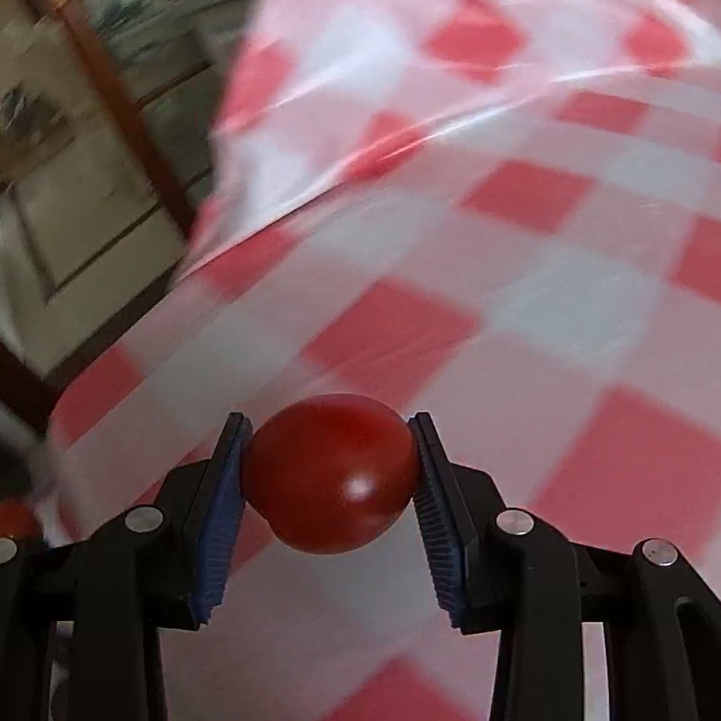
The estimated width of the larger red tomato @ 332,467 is 3.7 centimeters.
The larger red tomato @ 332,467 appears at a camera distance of 9.4 centimeters.
